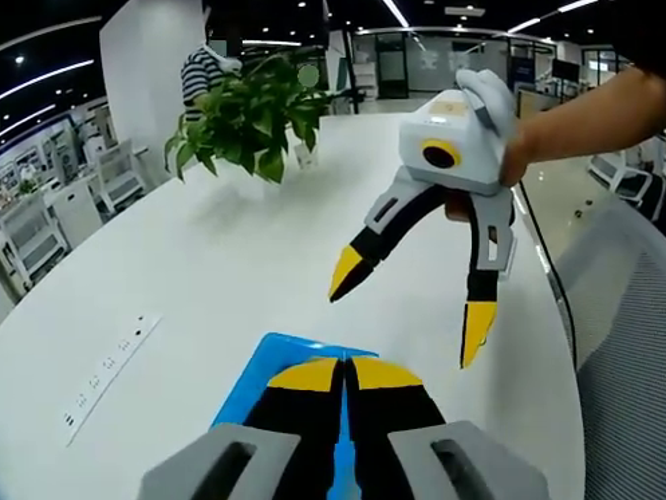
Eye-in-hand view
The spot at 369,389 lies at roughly 8.3 cm from the camera.
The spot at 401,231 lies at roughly 23.4 cm from the camera.
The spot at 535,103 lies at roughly 370.2 cm from the camera.
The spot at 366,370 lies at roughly 9.9 cm from the camera.
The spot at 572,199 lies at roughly 197.6 cm from the camera.
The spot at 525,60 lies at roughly 381.8 cm from the camera.
